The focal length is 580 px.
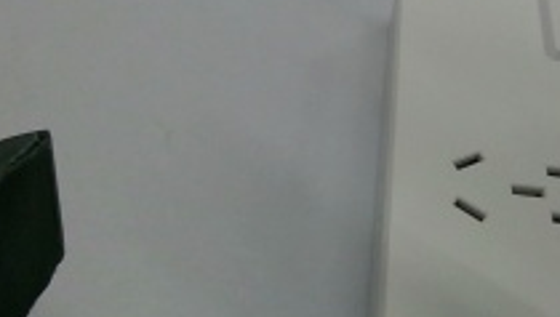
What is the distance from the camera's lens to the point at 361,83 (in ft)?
0.64

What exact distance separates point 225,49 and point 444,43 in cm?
7.7

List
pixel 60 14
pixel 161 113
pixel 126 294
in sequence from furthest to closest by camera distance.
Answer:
pixel 60 14 > pixel 161 113 > pixel 126 294

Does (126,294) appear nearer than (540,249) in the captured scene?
No

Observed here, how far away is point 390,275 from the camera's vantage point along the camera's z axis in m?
0.14

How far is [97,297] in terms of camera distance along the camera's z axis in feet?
0.54

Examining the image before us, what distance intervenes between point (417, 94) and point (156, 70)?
0.09 m

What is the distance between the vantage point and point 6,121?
0.19 m

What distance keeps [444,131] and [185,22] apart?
10.7cm

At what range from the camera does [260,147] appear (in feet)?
0.60

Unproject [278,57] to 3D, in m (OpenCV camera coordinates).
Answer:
(-0.001, -0.036, 0.202)

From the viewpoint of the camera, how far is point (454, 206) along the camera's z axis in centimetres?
14.4

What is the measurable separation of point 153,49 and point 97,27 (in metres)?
0.03

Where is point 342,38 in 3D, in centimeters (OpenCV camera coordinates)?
(2.2, -4.3, 20.5)

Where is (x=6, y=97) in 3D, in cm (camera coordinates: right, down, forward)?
(-9.5, -2.1, 19.9)

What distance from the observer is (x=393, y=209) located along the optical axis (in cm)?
14.4

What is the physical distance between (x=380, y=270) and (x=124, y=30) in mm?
132

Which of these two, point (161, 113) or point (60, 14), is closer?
point (161, 113)

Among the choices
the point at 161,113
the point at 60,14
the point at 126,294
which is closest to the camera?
the point at 126,294

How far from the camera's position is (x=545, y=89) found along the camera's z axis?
0.16 m

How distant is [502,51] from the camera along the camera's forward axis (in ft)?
0.55

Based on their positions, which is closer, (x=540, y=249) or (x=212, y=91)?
(x=540, y=249)

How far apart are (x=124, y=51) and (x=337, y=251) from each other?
10.5 cm
